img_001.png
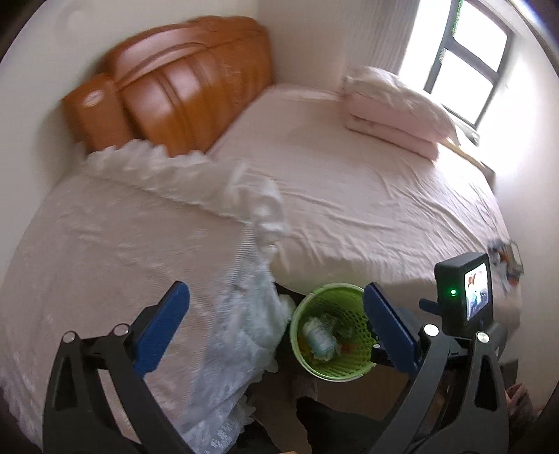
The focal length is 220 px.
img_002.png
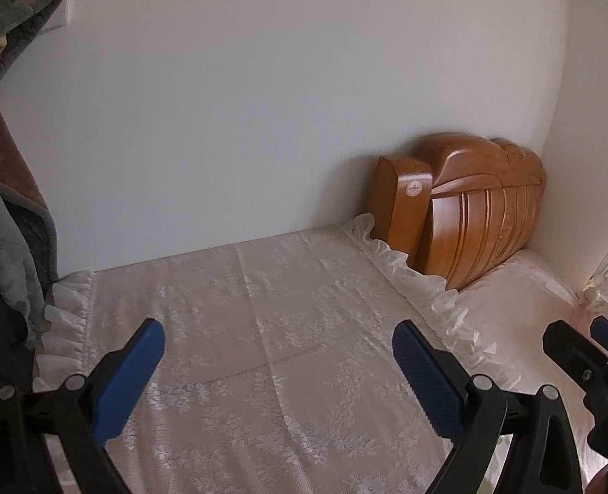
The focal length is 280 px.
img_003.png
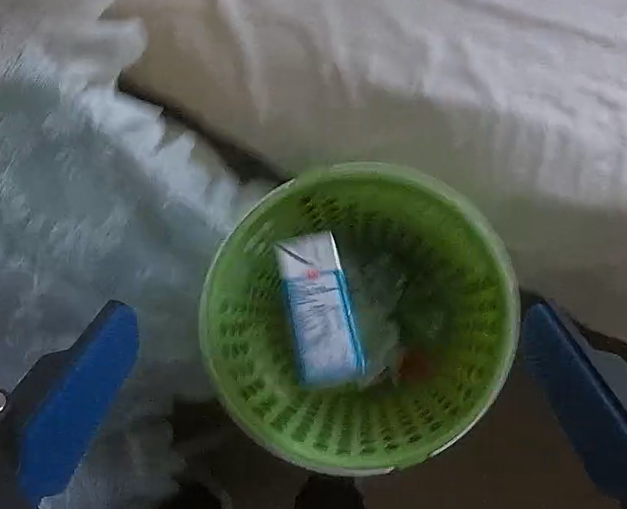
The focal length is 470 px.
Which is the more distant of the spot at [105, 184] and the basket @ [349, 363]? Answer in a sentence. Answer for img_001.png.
For the spot at [105, 184] versus the basket @ [349, 363], the deeper object is the basket @ [349, 363].
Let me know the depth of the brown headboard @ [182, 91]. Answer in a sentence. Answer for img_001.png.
The brown headboard @ [182, 91] appears at a camera distance of 0.592 m.
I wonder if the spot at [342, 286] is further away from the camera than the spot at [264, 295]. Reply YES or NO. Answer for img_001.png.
YES
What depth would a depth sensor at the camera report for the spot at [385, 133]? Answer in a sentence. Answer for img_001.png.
The spot at [385, 133] sits 1.030 m from the camera.
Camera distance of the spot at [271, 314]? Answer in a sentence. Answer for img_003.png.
Measured from the camera, the spot at [271, 314] is 0.553 m away.
